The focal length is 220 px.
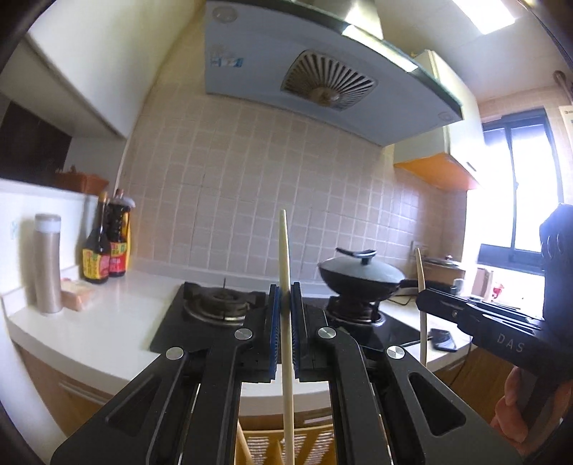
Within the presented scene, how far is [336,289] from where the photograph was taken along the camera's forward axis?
637 millimetres

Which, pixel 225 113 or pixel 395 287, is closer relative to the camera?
pixel 395 287

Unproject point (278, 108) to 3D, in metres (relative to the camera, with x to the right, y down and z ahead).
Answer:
(-0.036, -0.553, 0.832)

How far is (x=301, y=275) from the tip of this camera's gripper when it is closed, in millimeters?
801

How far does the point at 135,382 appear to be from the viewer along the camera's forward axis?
47 millimetres

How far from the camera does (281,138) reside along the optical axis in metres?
0.85

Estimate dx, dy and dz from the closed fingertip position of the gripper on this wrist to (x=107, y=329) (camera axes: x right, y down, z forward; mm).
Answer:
(-350, 146, 165)

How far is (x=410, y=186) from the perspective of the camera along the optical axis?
1.07 m

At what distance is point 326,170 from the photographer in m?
0.92

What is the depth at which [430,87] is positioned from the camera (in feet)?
1.54

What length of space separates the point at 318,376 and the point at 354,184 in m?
0.99

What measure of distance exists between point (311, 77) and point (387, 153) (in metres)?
0.61

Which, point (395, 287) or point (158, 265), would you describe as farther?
point (158, 265)

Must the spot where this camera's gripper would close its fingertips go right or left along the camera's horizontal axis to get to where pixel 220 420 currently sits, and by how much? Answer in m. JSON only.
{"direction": "left", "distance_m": 0.017}

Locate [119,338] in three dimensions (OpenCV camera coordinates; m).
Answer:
(-0.310, 0.188, 0.286)

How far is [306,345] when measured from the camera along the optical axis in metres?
0.07

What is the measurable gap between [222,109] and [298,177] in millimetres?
434

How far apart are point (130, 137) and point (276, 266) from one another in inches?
32.30

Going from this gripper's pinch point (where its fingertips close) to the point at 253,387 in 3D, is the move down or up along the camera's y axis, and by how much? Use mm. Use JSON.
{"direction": "down", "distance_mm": 199}

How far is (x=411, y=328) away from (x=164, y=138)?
113.3cm

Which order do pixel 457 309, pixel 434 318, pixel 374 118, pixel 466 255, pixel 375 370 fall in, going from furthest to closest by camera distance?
pixel 466 255
pixel 374 118
pixel 434 318
pixel 457 309
pixel 375 370

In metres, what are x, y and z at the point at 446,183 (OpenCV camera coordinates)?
(0.964, -0.324, 1.043)

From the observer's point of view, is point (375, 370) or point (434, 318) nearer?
point (375, 370)

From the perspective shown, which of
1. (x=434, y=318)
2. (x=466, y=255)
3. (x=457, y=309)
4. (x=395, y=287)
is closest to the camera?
(x=457, y=309)

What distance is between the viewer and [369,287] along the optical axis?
56.5 centimetres

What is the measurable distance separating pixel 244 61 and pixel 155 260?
0.79 meters

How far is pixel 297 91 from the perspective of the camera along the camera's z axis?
720 mm
